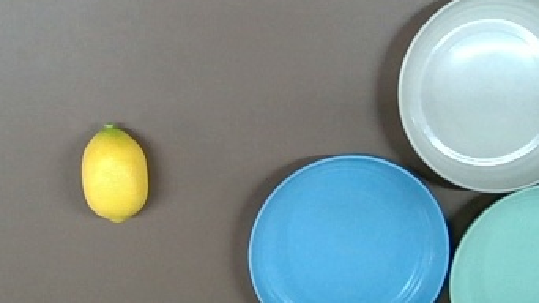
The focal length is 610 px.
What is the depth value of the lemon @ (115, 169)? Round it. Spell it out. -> fifty-six centimetres
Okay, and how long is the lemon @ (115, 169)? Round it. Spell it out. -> nine centimetres
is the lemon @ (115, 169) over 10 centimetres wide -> no
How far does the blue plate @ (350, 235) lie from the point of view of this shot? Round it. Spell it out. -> sixty-two centimetres
